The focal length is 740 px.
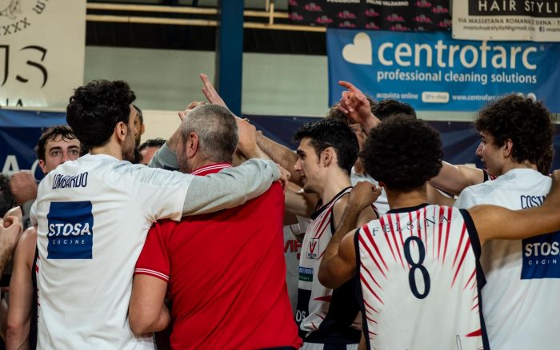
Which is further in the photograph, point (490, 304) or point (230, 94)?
point (230, 94)

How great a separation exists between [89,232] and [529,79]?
245 inches

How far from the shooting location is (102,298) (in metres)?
2.78

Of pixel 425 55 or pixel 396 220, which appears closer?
pixel 396 220

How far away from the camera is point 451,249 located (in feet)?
8.75

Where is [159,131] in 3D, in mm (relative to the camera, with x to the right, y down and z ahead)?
(-1201, -435, 7344)

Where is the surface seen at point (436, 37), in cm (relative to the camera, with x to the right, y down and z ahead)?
(165, -145, 777)

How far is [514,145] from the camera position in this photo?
3094 millimetres

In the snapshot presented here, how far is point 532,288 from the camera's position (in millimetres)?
2938

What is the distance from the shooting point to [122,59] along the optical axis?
1070 cm

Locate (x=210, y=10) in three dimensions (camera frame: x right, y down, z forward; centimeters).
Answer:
(-82, -192, 858)

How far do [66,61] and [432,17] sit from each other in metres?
3.79

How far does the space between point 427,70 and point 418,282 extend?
540cm

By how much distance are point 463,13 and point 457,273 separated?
5669 millimetres

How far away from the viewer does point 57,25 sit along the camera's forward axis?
7301 mm

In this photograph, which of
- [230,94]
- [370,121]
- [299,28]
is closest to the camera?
[370,121]

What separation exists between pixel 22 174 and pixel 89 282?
4.45 ft

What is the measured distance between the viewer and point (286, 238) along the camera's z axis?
509 cm

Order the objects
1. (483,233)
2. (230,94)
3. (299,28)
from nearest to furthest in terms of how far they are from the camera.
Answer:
(483,233)
(230,94)
(299,28)

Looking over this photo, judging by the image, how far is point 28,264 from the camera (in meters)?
3.18

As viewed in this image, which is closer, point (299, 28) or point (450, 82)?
point (450, 82)

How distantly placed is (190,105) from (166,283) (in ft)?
3.62

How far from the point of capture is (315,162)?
3.73 meters
